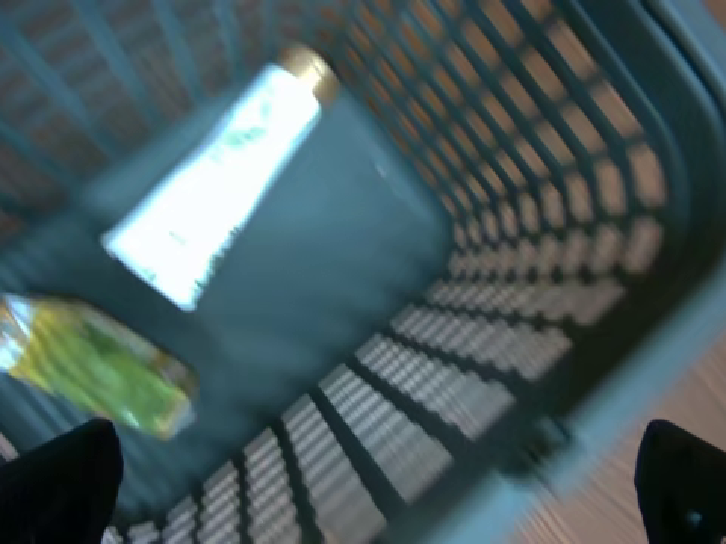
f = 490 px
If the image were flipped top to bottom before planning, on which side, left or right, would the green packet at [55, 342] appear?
left
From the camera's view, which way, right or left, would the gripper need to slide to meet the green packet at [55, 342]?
left
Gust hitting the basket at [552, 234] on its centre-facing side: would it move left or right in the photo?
right
